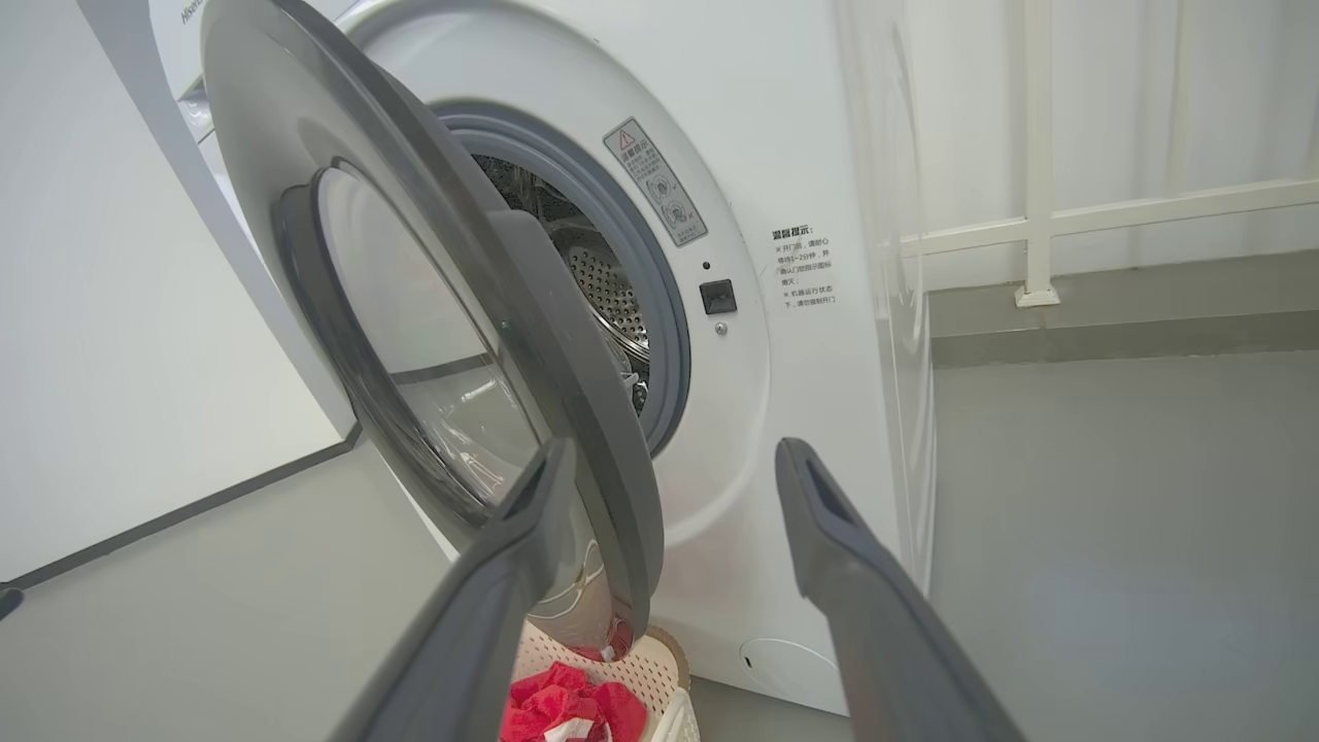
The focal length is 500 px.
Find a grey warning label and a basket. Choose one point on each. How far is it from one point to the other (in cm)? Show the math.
Grey warning label: at (639, 156), depth ≈ 30.0 cm
Basket: at (647, 671), depth ≈ 51.3 cm
Gap across the image ≈ 43.9 cm
Depth gap = 51.3 − 30.0 = 21.3 cm
Straight-line distance = √(gap across the image² + depth gap²) = √(43.9² + 21.3²) = 48.8 cm
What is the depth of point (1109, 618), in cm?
48.5
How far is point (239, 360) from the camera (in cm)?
144.4
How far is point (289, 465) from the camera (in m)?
1.57
